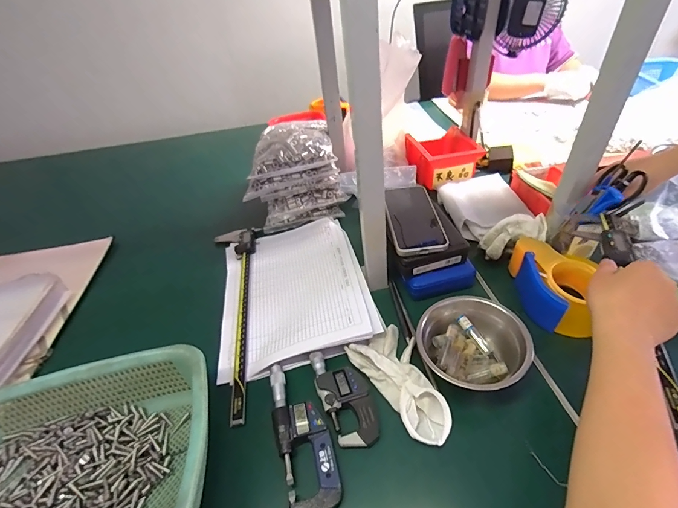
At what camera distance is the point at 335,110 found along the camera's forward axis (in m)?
0.67

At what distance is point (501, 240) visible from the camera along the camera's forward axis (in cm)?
52.4

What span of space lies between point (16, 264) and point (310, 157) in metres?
0.57

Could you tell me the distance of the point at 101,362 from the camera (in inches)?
15.66

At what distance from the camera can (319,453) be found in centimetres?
35.2

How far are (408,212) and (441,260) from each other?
40.5cm

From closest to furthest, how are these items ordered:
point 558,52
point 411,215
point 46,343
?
1. point 46,343
2. point 411,215
3. point 558,52

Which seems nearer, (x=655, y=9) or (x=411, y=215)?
(x=655, y=9)

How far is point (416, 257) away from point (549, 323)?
7.84 inches

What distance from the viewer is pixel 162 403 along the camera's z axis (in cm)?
42.0

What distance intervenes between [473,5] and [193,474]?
800 mm

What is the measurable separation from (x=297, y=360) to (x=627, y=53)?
536 mm

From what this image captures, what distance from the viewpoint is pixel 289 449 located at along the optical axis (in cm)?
36.0

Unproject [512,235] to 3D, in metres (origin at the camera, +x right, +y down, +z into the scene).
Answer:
(0.272, -0.028, 0.518)

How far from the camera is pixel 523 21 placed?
632 mm

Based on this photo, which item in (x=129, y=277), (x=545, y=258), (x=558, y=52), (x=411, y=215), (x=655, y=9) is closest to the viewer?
(x=655, y=9)

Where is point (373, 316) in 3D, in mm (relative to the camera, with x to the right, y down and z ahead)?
(48, 86, 463)

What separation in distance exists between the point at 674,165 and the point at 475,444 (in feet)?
2.08

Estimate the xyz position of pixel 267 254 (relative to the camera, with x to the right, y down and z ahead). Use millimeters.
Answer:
(-127, 2, 639)

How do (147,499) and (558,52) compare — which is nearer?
(147,499)

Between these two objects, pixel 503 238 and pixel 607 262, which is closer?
pixel 607 262

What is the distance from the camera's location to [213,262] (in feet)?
2.17

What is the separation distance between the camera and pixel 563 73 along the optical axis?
0.99 m
